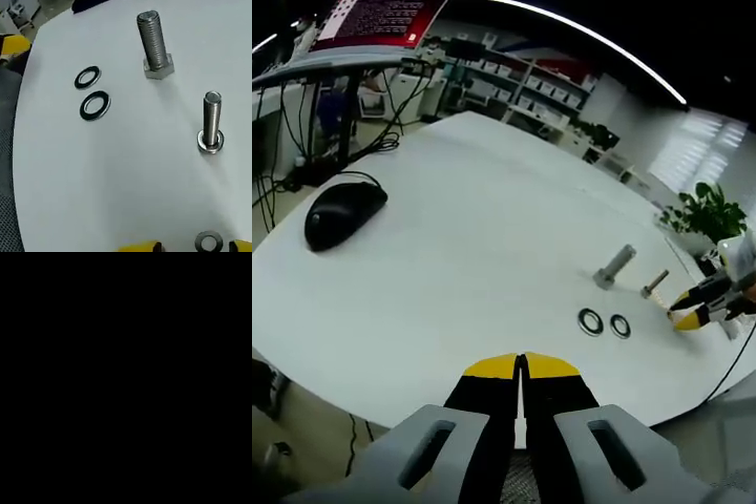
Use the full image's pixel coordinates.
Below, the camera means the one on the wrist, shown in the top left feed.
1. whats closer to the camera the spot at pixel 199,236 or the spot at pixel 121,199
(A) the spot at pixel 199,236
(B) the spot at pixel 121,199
A
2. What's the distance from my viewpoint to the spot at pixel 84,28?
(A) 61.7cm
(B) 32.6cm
B
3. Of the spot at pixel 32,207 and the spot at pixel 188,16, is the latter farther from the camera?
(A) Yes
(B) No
A
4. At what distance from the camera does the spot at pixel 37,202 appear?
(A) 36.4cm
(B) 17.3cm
B
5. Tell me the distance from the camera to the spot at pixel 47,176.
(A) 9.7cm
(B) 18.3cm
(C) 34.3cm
B
